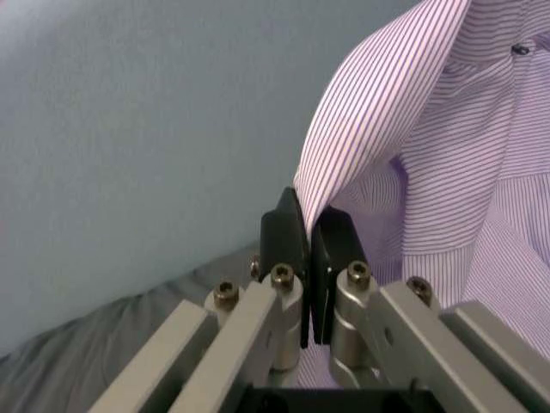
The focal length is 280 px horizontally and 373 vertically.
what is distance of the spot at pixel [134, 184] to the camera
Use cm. 45.0
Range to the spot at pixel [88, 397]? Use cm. 41.3
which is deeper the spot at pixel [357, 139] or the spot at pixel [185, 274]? spot at pixel [185, 274]
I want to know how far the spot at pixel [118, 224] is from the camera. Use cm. 48.2
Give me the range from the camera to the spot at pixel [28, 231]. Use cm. 46.2
